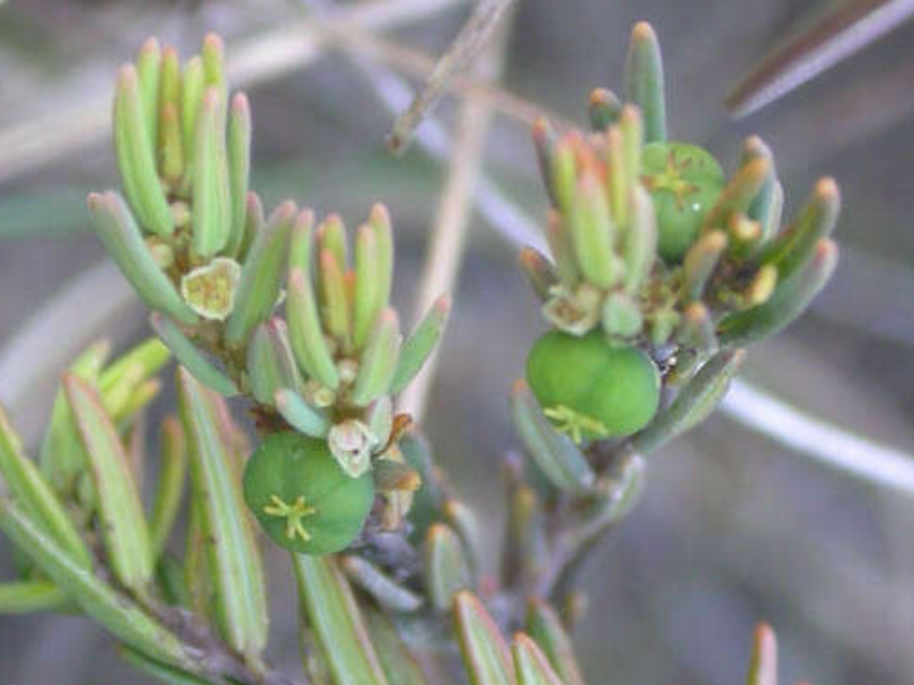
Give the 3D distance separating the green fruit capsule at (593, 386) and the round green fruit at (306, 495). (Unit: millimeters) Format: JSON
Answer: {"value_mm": 10}
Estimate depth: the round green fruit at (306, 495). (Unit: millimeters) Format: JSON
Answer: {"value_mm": 84}
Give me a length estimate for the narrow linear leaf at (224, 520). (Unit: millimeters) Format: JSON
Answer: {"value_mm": 11}
